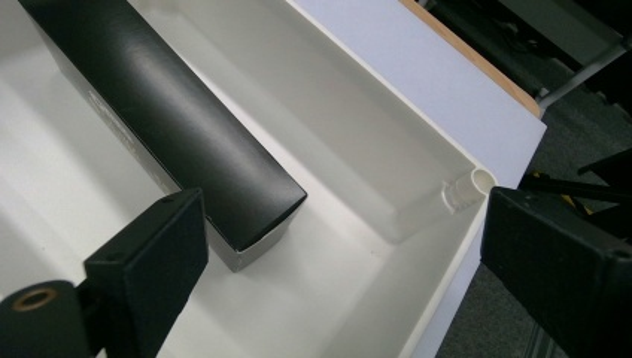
the spot at pixel 529,121/the long black box at 160,112 closer to camera ... The long black box at 160,112.
Distance (the long black box at 160,112, the spot at pixel 433,48) ... 0.318 m.
the spot at pixel 69,190 camera distance ... 0.192 m.
estimated depth of the spot at pixel 282,161 ... 0.245 m.
depth at the spot at pixel 433,48 ... 0.371 m.
